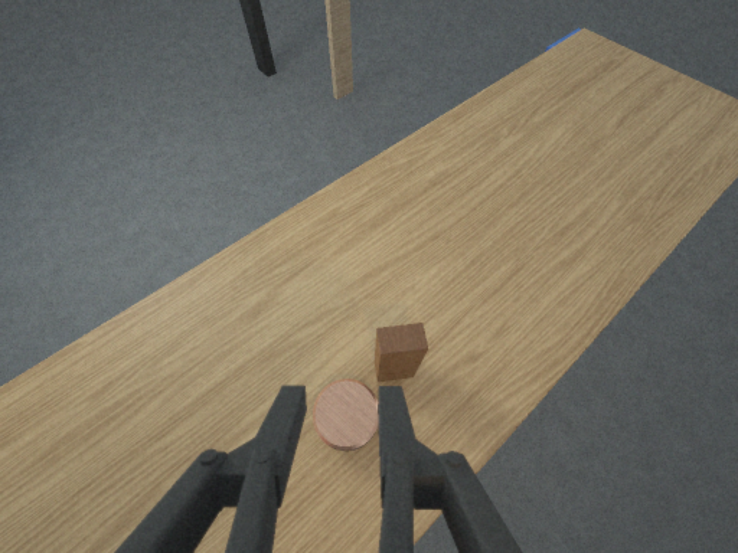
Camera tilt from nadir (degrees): 29
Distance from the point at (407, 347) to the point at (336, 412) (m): 0.141
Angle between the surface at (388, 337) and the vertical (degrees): 90
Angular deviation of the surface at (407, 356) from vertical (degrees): 2
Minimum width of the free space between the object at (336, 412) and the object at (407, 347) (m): 0.017
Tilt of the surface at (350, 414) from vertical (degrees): 90
